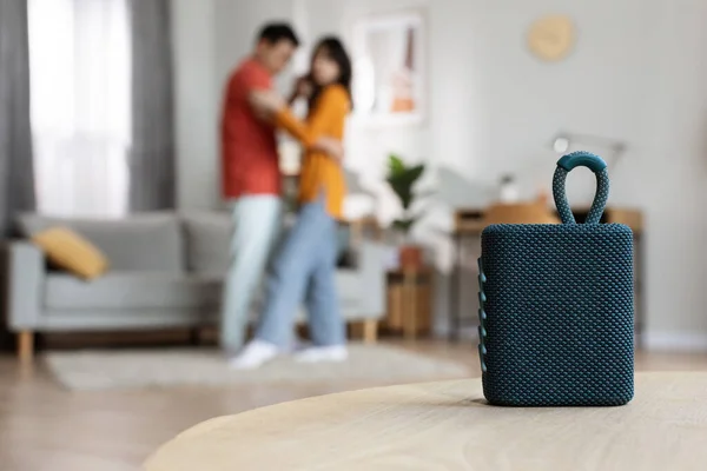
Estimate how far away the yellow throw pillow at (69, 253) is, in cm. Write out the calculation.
Opposite edges: (38, 232), (102, 273)
True span ≈ 38.7 cm
Apparent span = sqrt((102 - 38)^2 + (273 - 232)^2) = 76 px
Focal length ≈ 1100 px
Distance from the camera = focal length * true span / apparent span = 1100 * 38.7 / 76 = 560.1 cm
